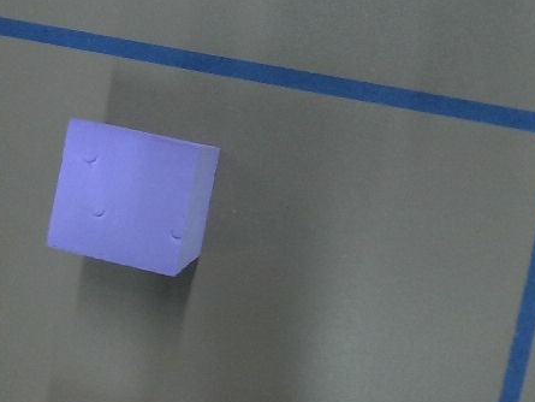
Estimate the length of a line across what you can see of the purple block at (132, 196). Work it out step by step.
Actual span ≈ 6.0 cm
Opposite edges: (119, 263), (145, 132)
Apparent span = √((145 - 119)² + (263 - 132)²) = 134 px
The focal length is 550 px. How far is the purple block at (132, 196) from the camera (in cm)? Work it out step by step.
Depth = focal length × actual span / apparent span = 550 × 6.0 / 134 = 24.6 cm
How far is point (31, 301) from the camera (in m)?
0.32
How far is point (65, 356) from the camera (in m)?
0.32
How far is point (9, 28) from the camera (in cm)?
31.3
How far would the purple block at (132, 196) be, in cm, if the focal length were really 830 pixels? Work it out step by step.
Depth = focal length × actual span / apparent span = 830 × 6.0 / 134 = 37.2 cm
